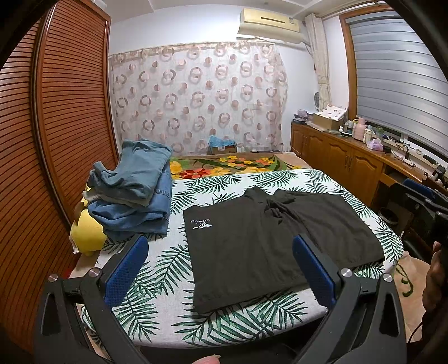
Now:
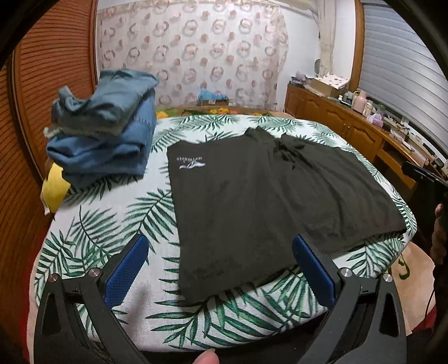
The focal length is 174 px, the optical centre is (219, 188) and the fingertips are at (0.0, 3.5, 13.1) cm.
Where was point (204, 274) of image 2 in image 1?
[209, 297]
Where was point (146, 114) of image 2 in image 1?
[165, 185]
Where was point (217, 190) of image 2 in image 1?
[220, 245]
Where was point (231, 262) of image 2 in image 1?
[226, 291]
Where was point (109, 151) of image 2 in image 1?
[140, 217]
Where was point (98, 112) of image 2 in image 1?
[131, 189]
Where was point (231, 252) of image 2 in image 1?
[227, 284]
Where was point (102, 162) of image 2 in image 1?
[136, 225]
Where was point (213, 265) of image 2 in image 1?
[214, 292]
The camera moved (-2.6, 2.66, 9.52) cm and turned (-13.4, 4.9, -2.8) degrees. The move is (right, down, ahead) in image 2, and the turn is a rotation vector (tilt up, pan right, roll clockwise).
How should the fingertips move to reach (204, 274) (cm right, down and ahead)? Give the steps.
Match in image 1: (209, 297)
Lens distortion: too large to triangulate
Estimated depth: about 13.1 cm
Right of the camera: about -1.3 cm
Down from the camera: about 7.1 cm
Offset = (right, down, depth) - fingertips = (-1.3, 7.1, 13.1) - (0.0, 3.5, 13.1) = (-1.3, 3.6, 0.0) cm
Between the fingers? no
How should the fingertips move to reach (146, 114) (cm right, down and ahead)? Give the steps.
Match in image 1: (165, 185)
Lens distortion: too large to triangulate
Estimated depth: about 25.1 cm
Right of the camera: about -12.3 cm
Down from the camera: about -12.4 cm
Offset = (right, down, depth) - fingertips = (-12.3, -12.4, 25.1) - (0.0, 3.5, 13.1) = (-12.3, -15.9, 12.0) cm
Between the fingers? no
